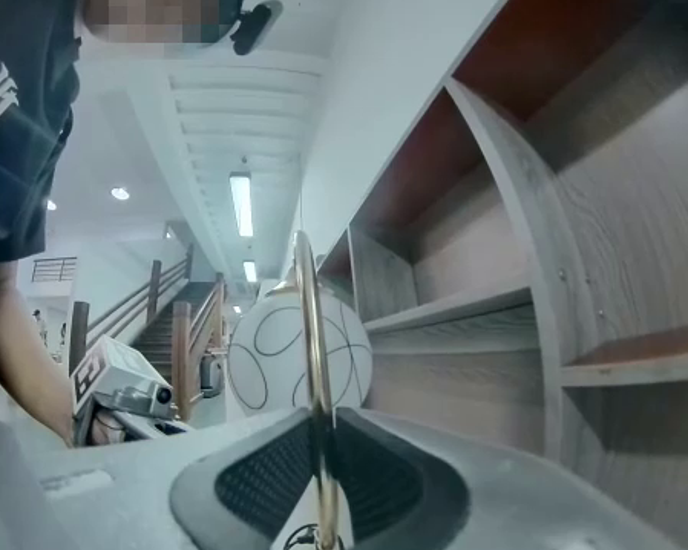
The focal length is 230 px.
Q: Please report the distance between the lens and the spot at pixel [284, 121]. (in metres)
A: 1.841
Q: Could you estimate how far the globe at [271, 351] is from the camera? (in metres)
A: 0.142
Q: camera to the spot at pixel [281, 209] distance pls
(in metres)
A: 3.102
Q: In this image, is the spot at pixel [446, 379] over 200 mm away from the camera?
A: yep
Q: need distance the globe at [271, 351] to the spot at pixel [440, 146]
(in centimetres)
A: 32.0
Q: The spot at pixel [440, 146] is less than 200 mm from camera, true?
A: nope
